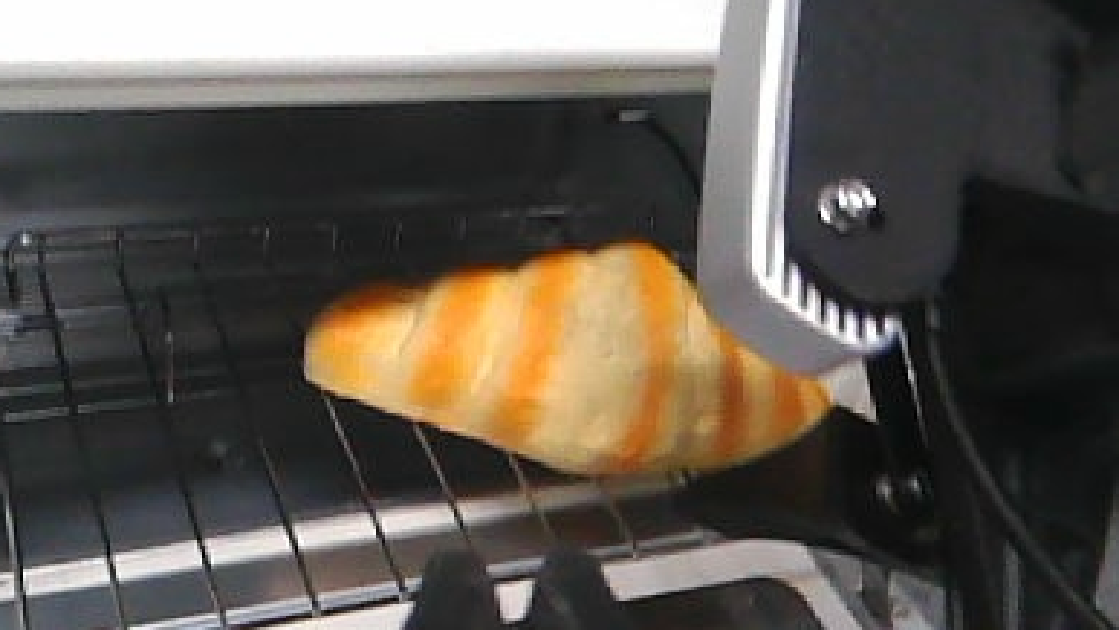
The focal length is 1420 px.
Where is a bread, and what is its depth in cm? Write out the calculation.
Position in the image: (579, 359)
Opposite edges: (561, 252), (569, 471)
Apparent size = sqrt((569 - 561)^2 + (471 - 252)^2) = 219 px
Actual size: about 6.3 cm
Distance from the camera = focal length * actual size / apparent size = 1420 * 6.3 / 219 = 40.8 cm
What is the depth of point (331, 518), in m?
0.423
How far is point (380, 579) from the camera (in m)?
0.406
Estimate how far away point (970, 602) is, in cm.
22.4
